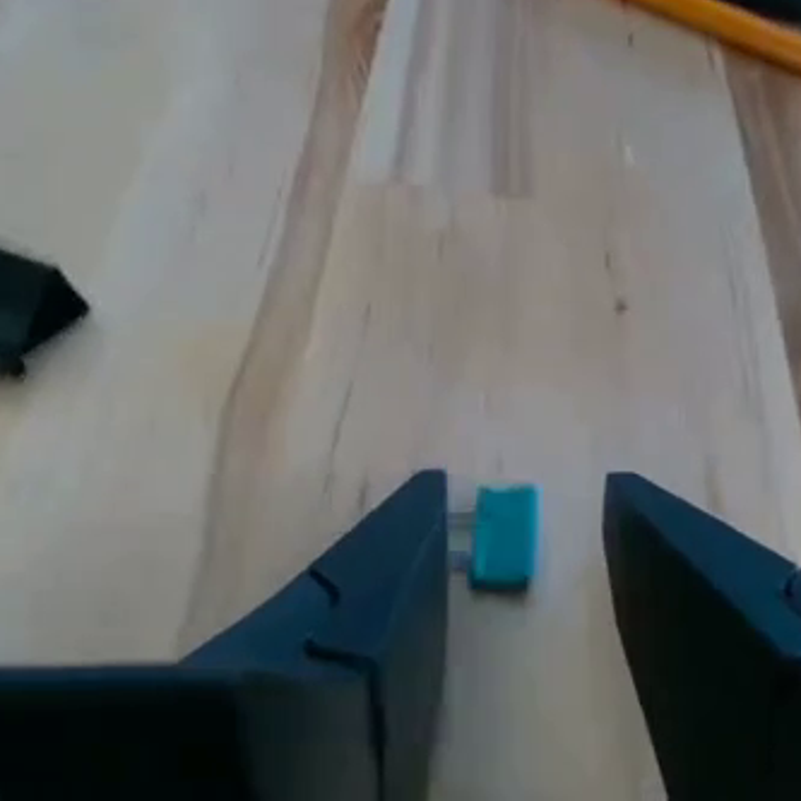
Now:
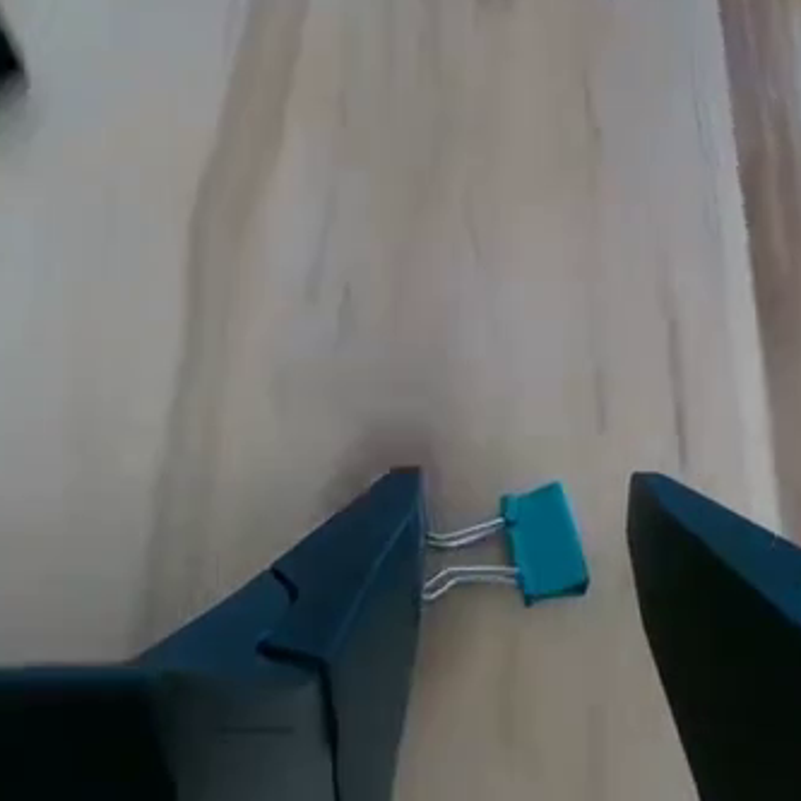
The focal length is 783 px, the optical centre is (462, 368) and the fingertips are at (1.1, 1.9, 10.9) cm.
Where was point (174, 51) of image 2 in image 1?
[213, 283]
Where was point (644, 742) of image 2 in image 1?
out of view
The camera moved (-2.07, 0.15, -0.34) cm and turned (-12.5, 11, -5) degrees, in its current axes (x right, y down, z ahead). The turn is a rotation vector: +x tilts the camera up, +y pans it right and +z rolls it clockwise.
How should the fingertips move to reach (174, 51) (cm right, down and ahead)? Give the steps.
Match in image 1: (213, 283)
Lens distortion: small
With the camera's turn undone = (213, 283) rotated by (12.5, -11, 5) degrees = (32, 54)
Disparity in x = 32 − 174 = -142 px
Pixels from centre = 32 − 462 = -430 px
Depth = (focal length × move right − pixels from centre × move ahead) ÷ disparity = (783 × (-2.07) − (-430) × (-0.34)) ÷ (-142) = (-1620.81 − 146.2) ÷ (-142) = -1767.01 ÷ (-142) = 12.4 cm
Right of the camera = (x − centre x) × depth ÷ focal length = (174 − 462) × 12.4 ÷ 783 = -4.6 cm
Down from the camera = (y − centre y) × depth ÷ focal length = (51 − 368) × 12.4 ÷ 783 = -5.0 cm
Offset = (right, down, depth) − fingertips = (-4.6, -5.0, 12.4) − (1.1, 1.9, 10.9) = (-5.7, -6.9, 1.5) cm
If I closed now, would that point be between the fingertips? no
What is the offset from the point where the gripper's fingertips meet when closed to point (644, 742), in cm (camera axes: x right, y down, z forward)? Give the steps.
Match in image 1: out of view, so can't triangulate
Estimated depth ≈ 10.3 cm
Right of the camera = (x − centre x) × depth ÷ focal length = (644 − 462) × 10.3 ÷ 783 = 2.4 cm
Down from the camera = (y − centre y) × depth ÷ focal length = (742 − 368) × 10.3 ÷ 783 = 4.9 cm
Offset = (right, down, depth) − fingertips = (2.4, 4.9, 10.3) − (1.1, 1.9, 10.9) = (1.3, 3.0, -0.6) cm
If I closed now, would that point be between the fingertips? no
